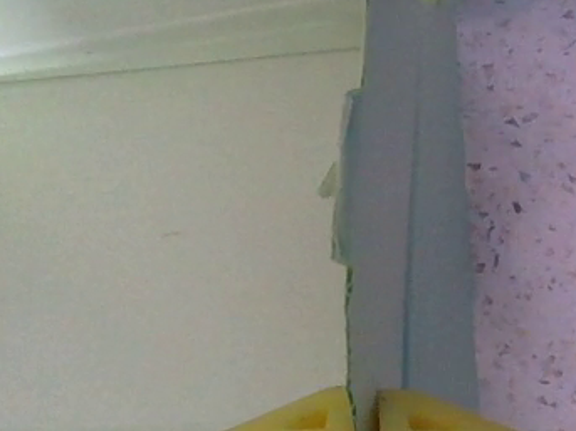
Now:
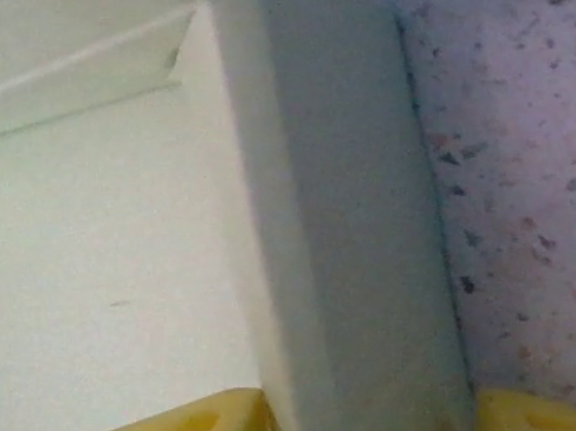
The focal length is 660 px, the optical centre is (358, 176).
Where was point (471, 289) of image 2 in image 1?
[518, 210]
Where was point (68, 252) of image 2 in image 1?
[162, 189]
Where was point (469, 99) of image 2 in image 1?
[530, 84]
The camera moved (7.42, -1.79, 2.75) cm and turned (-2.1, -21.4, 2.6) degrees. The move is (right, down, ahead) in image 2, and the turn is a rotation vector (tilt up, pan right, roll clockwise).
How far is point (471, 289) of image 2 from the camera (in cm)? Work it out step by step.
Match in image 1: (518, 210)
Lens distortion: small
Corrected for the turn = (518, 210) rotated by (2.1, 21.4, -2.6) degrees = (821, 175)
Disparity in x = 821 - 471 = 350 px
Pixels from centre = 821 - 358 = 463 px
Depth = (focal length * move right - pixels from centre * move ahead) / disparity = (660 * 7.42 - 463 * 2.75) / 350 = (4897.2 - 1273.25) / 350 = 3623.95 / 350 = 10.4 cm
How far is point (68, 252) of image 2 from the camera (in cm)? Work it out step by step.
Match in image 1: (162, 189)
Lens distortion: small
Corrected for the turn = (162, 189) rotated by (2.1, 21.4, -2.6) degrees = (414, 168)
Disparity in x = 414 - 68 = 346 px
Pixels from centre = 414 - 358 = 56 px
Depth = (focal length * move right - pixels from centre * move ahead) / disparity = (660 * 7.42 - 56 * 2.75) / 346 = (4897.2 - 154) / 346 = 4743.2 / 346 = 13.7 cm
